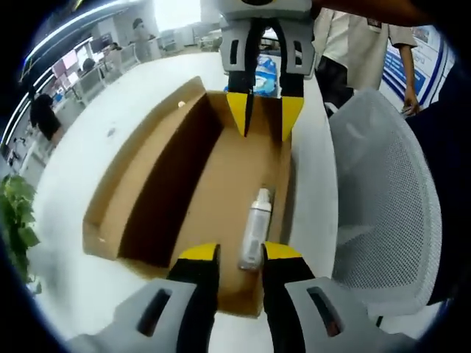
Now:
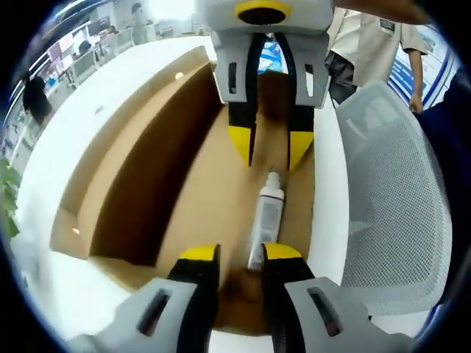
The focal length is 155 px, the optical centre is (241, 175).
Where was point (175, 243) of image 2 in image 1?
[184, 246]
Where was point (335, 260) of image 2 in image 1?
[323, 263]
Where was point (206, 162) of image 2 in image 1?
[209, 181]
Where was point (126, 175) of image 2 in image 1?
[146, 195]
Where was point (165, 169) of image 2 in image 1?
[175, 188]
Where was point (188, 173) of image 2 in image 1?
[195, 190]
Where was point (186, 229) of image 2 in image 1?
[193, 236]
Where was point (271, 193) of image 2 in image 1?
[261, 207]
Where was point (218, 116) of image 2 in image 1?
[219, 138]
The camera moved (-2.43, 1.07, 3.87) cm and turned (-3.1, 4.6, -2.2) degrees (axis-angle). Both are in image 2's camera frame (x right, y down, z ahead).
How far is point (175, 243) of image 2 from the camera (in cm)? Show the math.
Same point in image 1: (184, 246)
Lens distortion: too large to triangulate
Depth ~ 15.4 cm
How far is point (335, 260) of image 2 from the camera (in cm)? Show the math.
Same point in image 1: (323, 263)
Lens distortion: too large to triangulate
Depth ~ 15.7 cm
